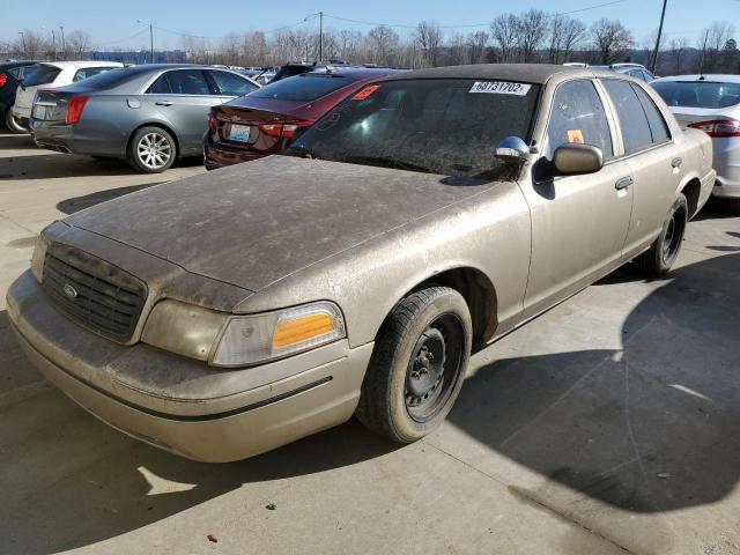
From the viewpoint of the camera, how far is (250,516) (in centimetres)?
234

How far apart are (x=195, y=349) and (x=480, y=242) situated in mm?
1353

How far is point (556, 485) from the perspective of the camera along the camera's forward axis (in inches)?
100.0

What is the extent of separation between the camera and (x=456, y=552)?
2186mm

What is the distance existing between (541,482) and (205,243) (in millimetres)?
1675

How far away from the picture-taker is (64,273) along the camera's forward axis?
2.52 metres

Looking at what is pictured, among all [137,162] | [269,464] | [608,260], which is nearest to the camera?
[269,464]

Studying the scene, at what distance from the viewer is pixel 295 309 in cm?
213

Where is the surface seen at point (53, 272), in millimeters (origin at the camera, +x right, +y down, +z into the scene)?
(-1333, -22, 2604)

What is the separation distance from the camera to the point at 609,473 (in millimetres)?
2621

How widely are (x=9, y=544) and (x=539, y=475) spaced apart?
2023mm

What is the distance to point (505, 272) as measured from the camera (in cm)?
295

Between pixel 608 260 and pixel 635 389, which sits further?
pixel 608 260

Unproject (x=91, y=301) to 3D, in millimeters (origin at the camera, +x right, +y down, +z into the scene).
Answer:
(-1055, 90, 2344)

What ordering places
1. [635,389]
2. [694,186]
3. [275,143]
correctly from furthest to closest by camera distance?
[275,143] > [694,186] > [635,389]

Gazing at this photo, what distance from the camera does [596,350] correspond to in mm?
3715

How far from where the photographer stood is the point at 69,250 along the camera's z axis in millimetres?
2537

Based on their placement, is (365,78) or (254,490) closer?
(254,490)

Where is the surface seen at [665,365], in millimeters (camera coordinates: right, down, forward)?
(1697, 508, 3549)

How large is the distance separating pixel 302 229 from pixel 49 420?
155 centimetres

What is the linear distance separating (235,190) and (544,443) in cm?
188

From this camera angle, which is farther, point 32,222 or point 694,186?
point 32,222

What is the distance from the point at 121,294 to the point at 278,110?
13.8 feet
